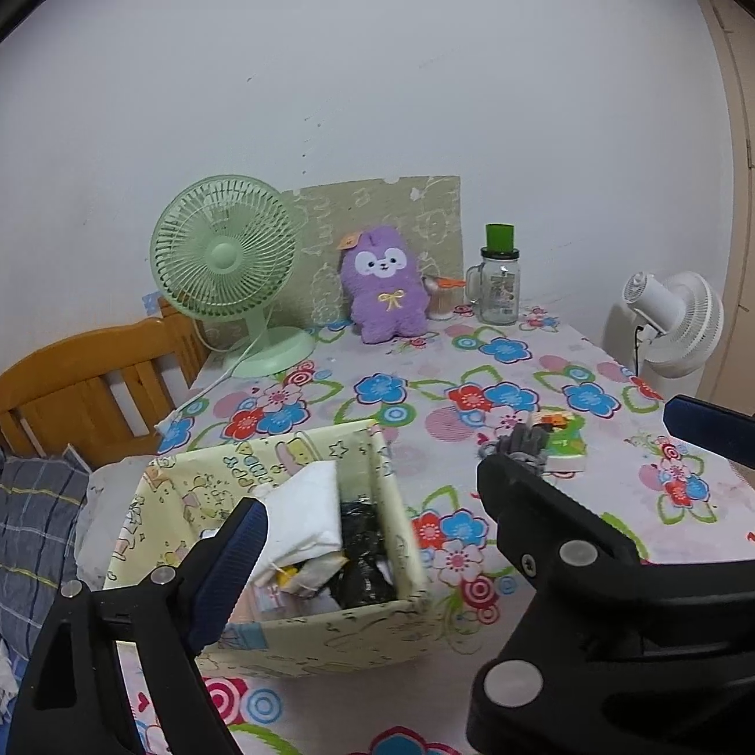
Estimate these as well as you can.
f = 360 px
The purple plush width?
about 0.129 metres
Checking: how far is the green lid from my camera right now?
about 0.550 metres
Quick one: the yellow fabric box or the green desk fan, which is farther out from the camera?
the green desk fan
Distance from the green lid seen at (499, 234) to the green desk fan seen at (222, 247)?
about 0.447 metres
